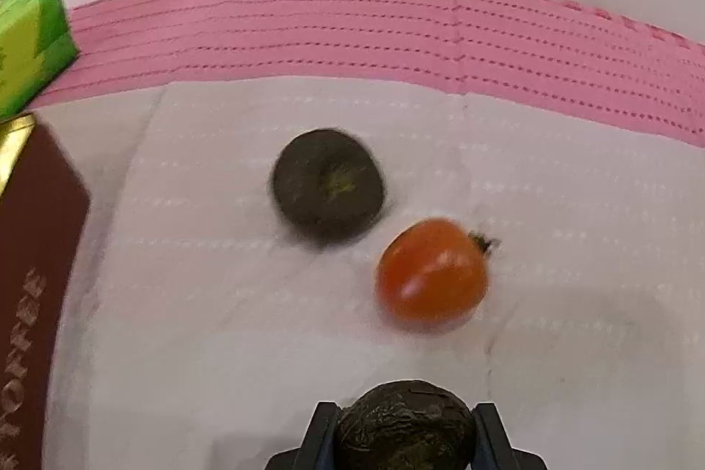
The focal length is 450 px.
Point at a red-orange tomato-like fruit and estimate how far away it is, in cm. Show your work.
Pixel: (431, 273)
Edges: (375, 271), (488, 276)
Size in pixels = sqrt((488 - 375)^2 + (276 - 271)^2) = 113 px
Physical size: about 3.4 cm
Depth = focal length * physical size / size in pixels = 450 * 3.4 / 113 = 13.5 cm
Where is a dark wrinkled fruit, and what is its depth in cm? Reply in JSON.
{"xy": [405, 453], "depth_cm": 9.9}
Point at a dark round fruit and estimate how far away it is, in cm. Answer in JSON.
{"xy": [329, 186], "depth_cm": 14.1}
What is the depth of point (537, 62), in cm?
22.2
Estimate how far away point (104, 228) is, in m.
0.153
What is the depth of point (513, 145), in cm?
18.9
